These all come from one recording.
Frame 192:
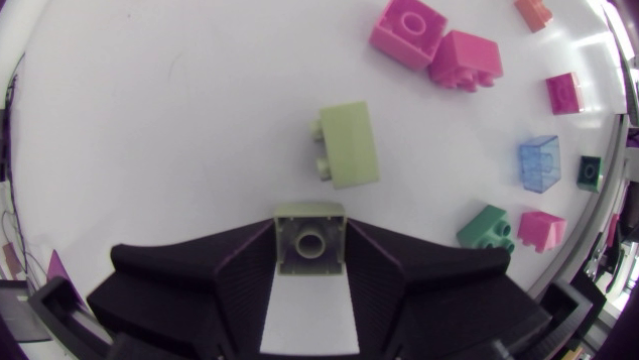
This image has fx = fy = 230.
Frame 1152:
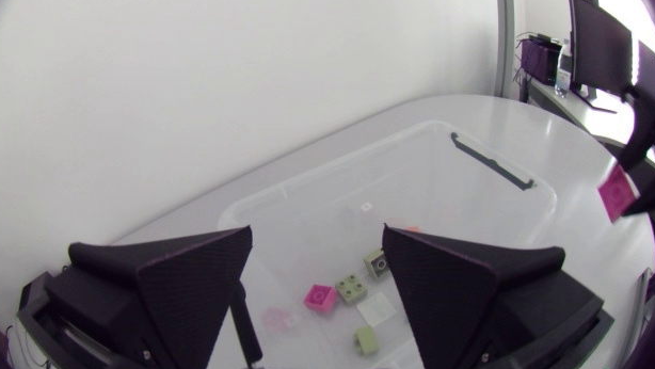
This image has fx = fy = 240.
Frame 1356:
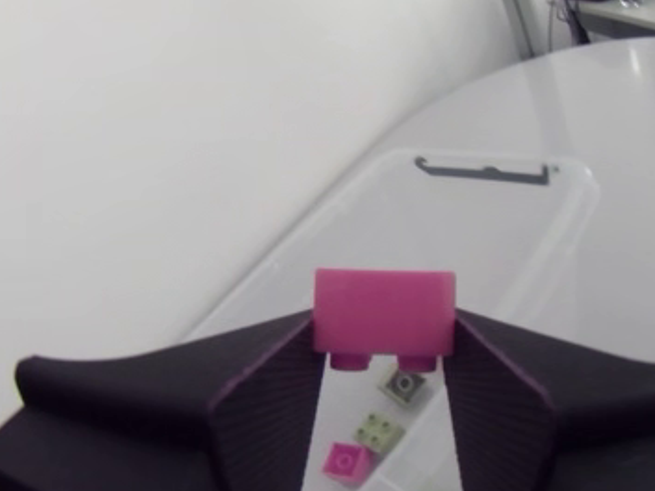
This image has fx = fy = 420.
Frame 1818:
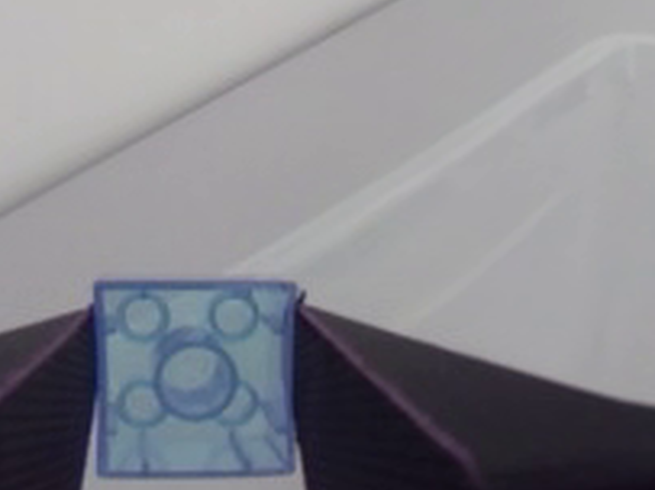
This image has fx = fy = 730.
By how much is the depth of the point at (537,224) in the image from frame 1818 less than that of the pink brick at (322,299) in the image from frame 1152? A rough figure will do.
4 cm
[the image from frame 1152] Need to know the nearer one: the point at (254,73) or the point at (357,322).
the point at (357,322)
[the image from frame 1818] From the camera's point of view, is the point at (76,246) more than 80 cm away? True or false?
false
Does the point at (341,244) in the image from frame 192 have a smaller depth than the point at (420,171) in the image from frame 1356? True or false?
true
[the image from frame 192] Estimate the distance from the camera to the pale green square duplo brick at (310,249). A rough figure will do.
10 cm
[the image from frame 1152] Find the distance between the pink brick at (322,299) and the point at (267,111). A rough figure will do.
42 cm
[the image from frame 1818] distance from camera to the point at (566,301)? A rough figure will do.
27 cm
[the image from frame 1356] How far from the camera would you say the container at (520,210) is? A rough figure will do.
28 cm
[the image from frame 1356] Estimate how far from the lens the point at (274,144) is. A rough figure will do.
69 cm
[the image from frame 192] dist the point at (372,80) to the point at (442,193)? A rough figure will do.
7 cm
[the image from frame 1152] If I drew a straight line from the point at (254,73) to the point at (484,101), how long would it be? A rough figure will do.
75 cm
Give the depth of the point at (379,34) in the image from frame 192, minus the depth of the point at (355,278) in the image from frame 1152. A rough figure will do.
-21 cm
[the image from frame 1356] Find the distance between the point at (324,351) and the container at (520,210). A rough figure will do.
24 cm
